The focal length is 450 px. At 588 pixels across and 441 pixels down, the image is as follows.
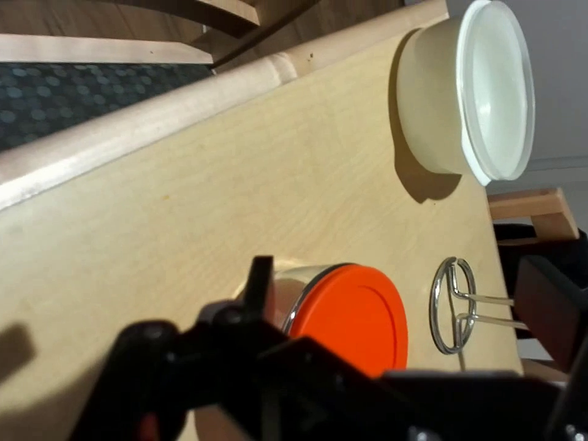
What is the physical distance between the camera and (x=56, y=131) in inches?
22.05

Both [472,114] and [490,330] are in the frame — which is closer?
[472,114]

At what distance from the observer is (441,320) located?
2.028 ft

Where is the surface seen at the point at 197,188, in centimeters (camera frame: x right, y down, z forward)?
(-7.0, -2.3, 33.0)

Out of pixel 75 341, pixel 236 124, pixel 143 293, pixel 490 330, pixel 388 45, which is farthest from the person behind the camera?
pixel 490 330

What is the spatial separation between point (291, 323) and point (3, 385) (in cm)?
16.6

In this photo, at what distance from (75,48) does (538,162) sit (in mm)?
2053

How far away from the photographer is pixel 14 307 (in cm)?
24.9

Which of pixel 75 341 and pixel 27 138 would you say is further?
pixel 27 138

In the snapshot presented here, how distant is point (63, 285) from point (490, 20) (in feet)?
1.749

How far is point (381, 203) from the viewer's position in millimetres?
506

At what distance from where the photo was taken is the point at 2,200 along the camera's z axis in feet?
0.805

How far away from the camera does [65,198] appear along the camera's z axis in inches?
10.51

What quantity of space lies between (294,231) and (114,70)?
0.394m

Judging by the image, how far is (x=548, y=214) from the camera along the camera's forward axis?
28.87 inches

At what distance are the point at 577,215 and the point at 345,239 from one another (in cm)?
183.0

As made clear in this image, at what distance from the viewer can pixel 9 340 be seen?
248mm

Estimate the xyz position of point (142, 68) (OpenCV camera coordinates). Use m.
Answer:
(-0.217, -0.218, 0.655)

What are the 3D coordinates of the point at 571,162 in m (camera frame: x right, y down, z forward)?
(1.256, -0.262, 1.995)

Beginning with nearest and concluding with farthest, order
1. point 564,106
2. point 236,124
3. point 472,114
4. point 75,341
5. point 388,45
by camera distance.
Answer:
point 75,341
point 236,124
point 472,114
point 388,45
point 564,106

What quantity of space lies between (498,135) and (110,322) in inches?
20.57

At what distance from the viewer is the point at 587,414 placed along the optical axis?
0.072m

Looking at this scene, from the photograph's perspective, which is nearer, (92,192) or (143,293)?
(92,192)
